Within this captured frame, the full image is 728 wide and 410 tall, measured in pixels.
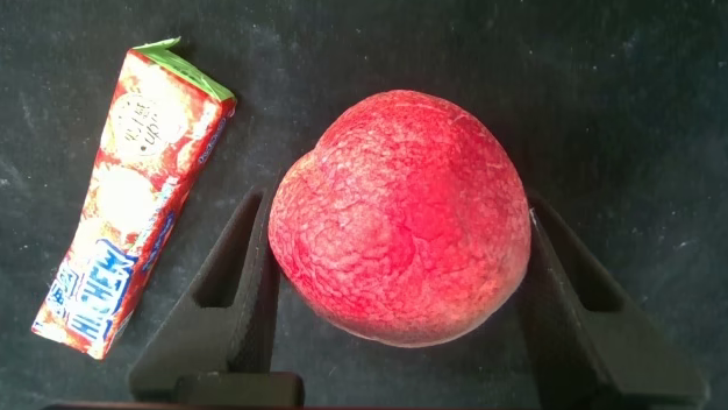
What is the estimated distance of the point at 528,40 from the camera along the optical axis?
0.117 meters

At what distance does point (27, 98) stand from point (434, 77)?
0.451 ft

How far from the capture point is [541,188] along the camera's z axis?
5.40 inches

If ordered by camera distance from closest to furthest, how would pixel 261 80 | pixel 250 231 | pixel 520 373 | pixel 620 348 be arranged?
1. pixel 620 348
2. pixel 250 231
3. pixel 261 80
4. pixel 520 373

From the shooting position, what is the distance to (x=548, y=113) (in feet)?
0.414

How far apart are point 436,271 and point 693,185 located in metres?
0.121

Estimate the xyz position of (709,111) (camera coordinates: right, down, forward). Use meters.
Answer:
(0.115, -0.031, 0.125)

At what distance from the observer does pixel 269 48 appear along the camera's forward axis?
0.119 m

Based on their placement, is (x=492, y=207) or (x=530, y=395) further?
(x=530, y=395)

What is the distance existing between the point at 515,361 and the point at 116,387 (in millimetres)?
194

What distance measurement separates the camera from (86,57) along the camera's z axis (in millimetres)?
121

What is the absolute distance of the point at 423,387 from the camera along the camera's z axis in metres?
0.180

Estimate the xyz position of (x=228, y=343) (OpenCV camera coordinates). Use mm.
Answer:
(-26, 27, 73)

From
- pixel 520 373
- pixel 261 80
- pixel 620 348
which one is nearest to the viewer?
pixel 620 348

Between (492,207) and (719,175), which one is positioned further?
(719,175)

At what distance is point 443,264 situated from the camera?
0.256 feet

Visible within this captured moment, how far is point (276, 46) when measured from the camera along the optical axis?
11.9 centimetres

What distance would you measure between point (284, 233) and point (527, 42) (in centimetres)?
9.5

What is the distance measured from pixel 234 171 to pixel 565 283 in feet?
0.362

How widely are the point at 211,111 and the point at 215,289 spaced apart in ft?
0.176

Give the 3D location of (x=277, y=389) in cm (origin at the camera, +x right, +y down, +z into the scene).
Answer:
(-1.5, 3.3, 6.6)

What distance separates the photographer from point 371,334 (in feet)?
0.288

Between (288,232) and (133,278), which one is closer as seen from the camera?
(288,232)
